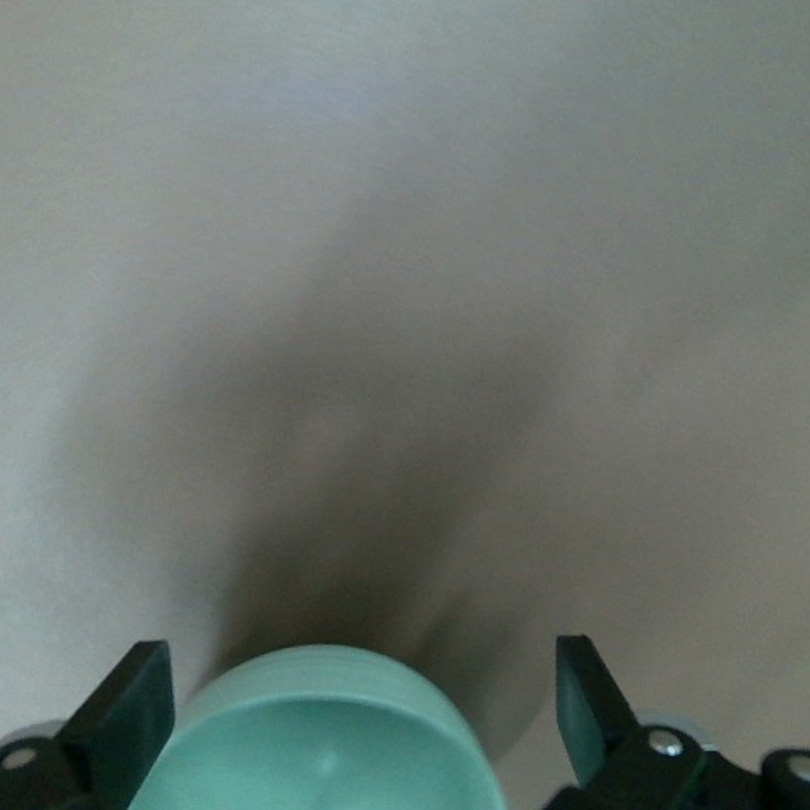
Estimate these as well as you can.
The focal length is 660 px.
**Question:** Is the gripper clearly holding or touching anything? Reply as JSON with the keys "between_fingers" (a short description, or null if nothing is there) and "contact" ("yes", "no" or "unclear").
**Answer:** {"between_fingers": "pale green rounded bowl or cup", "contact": "unclear"}

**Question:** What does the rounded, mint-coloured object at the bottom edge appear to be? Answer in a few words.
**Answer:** A bowl or cup

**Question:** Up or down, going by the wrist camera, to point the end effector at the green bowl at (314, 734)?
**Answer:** down

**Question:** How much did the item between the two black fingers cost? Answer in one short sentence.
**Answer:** The photo can't show what it cost.

